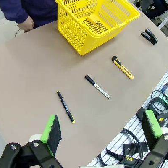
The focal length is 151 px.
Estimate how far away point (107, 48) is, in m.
0.76
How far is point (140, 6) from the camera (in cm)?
282.2
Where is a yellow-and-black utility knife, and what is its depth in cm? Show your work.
Position in the image: (122, 67)
Opposite edges: (112, 56), (131, 79)
Span in pixels = sqrt((131 - 112)**2 + (79 - 56)**2) = 30 px
Real span ~ 14.5 cm
Depth = focal length * real span / span in pixels = 151 * 14.5 / 30 = 73.0 cm
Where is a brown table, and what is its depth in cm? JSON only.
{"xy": [20, 80], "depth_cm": 53.1}
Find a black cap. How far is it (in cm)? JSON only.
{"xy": [90, 79], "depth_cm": 63.8}
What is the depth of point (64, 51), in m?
0.66
